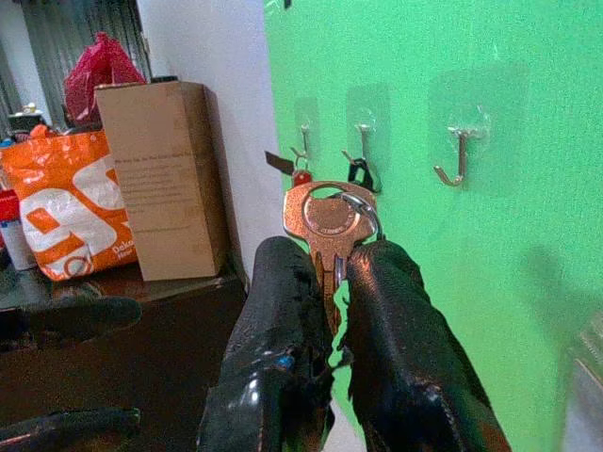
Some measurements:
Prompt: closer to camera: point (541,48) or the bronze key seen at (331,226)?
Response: Looks like the bronze key seen at (331,226).

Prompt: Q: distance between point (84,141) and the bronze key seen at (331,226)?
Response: Somewhere around 84.1 cm.

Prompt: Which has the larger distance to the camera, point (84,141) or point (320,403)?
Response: Point (84,141) is deeper.

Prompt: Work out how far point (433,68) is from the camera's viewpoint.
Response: About 18.6 cm.

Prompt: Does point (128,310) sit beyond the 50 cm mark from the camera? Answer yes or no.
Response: No

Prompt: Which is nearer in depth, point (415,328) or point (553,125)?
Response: The closer one is point (415,328).

